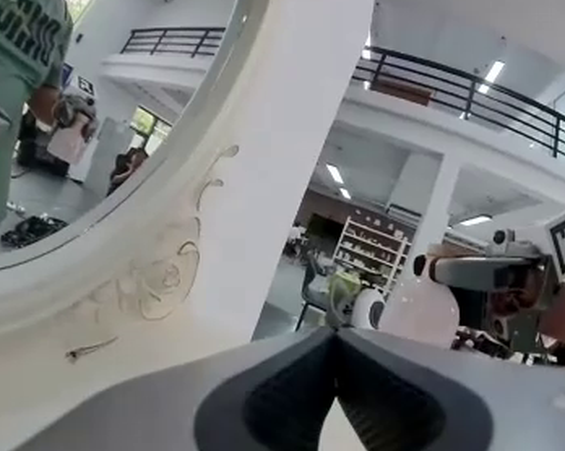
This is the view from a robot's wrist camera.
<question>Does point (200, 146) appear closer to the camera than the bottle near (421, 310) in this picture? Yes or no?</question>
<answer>No.</answer>
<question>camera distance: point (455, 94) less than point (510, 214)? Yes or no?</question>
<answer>Yes.</answer>
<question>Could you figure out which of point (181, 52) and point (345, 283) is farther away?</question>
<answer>Point (181, 52).</answer>
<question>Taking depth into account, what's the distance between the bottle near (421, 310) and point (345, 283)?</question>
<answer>About 1477 mm.</answer>
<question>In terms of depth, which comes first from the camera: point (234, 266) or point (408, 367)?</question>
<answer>Point (408, 367).</answer>
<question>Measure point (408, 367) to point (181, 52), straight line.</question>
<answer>About 5426 mm.</answer>
